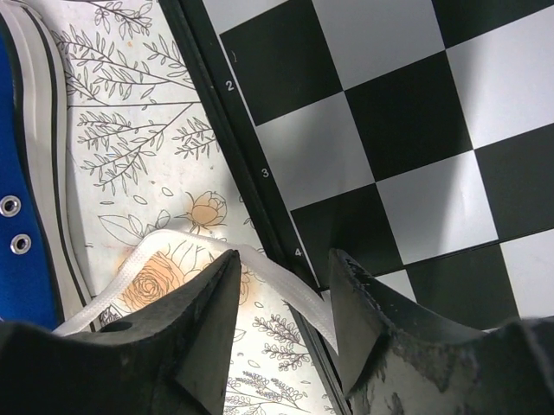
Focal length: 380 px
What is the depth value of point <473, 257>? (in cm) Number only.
14.0

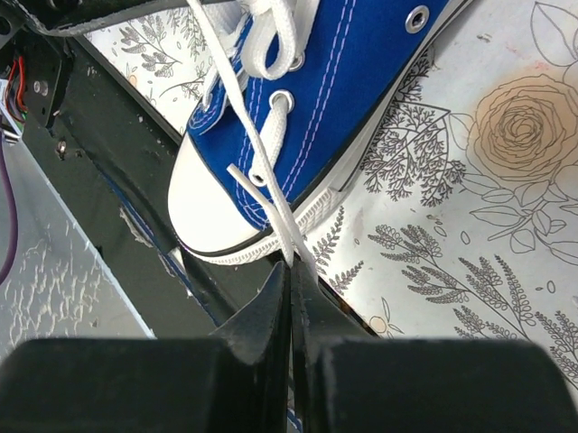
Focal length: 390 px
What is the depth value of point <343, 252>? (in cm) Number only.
19.3

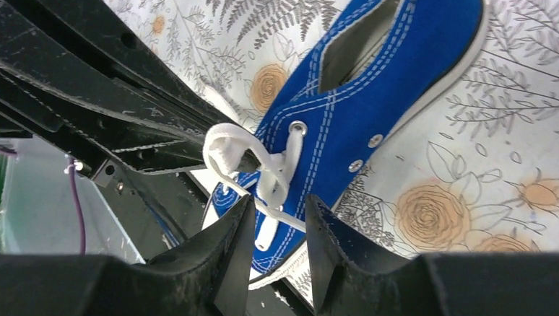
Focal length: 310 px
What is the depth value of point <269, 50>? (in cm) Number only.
24.9

